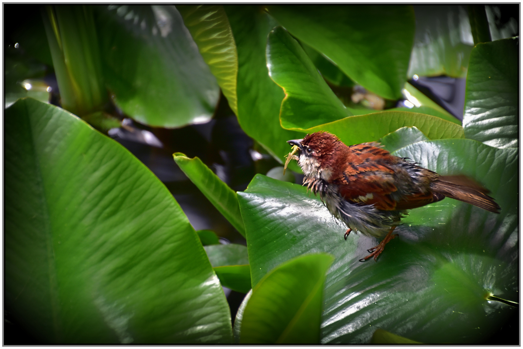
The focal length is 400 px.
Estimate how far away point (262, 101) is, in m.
0.375
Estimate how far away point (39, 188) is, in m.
0.236
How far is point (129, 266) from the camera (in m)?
0.240
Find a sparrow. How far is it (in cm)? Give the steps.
Pixel: (376, 185)
Endpoints: (286, 164), (498, 211)
Span in the image = √((498 − 286)² + (211 − 164)²) = 217 px
Real span ≈ 14.5 cm
Distance = focal length × real span ÷ span in the image = 400 × 14.5 ÷ 217 = 26.7 cm
